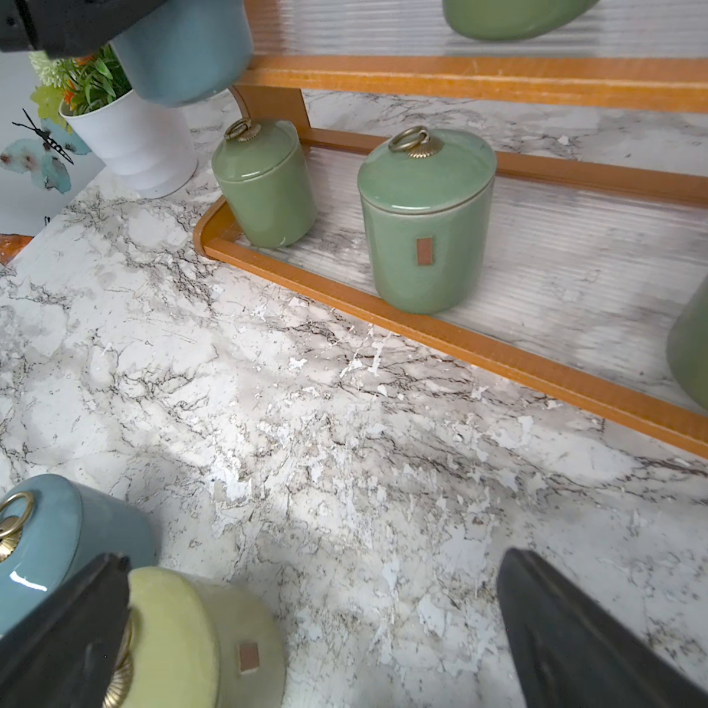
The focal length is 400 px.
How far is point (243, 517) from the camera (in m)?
0.27
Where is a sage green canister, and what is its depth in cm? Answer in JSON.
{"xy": [425, 180], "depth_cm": 22.0}
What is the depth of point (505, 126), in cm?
38.7
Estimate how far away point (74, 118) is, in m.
0.41
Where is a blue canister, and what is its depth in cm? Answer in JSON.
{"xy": [59, 522], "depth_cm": 21.1}
